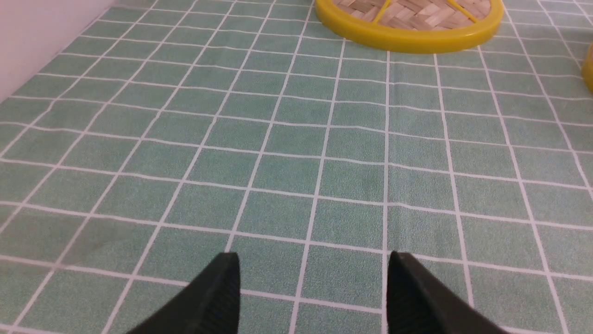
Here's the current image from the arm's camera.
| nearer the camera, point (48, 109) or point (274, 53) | point (48, 109) |
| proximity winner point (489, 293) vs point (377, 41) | point (489, 293) |
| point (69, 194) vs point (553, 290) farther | point (69, 194) |
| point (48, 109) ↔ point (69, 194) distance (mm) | 116 |
